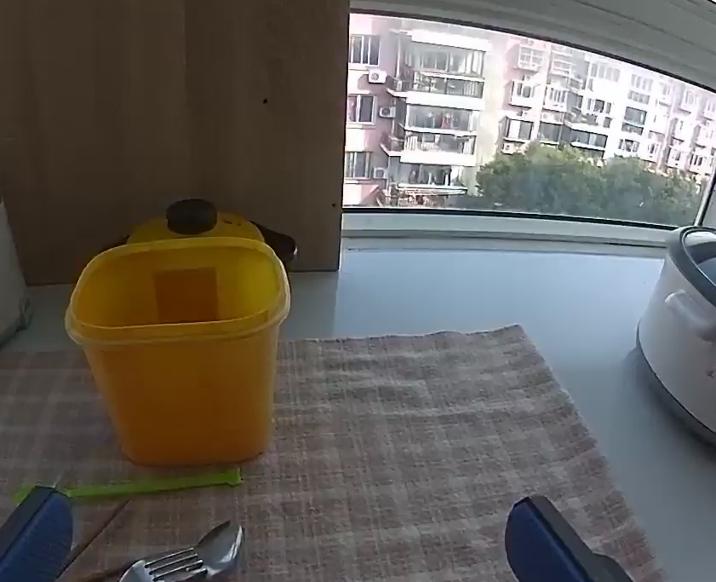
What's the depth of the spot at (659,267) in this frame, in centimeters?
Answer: 78.6 centimeters from the camera.
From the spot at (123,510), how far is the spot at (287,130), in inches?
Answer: About 16.6 inches apart.
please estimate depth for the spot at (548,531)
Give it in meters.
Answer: Somewhere near 0.091 meters.
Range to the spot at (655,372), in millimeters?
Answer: Depth: 488 millimeters.
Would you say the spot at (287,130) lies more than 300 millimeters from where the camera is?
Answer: Yes.
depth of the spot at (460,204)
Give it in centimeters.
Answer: 78.6 centimeters.
